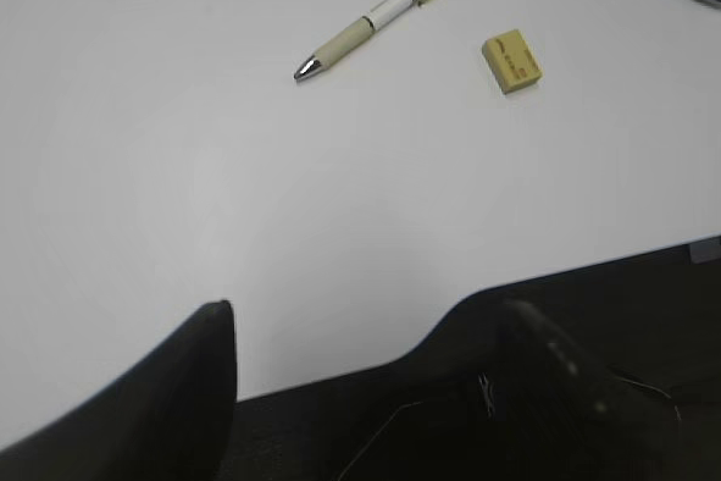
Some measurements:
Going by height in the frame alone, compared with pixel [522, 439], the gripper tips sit higher.
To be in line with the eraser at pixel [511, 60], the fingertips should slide 9 centimeters right.
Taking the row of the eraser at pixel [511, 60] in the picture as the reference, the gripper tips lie below it.
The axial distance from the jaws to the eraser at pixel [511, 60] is 24 centimeters.
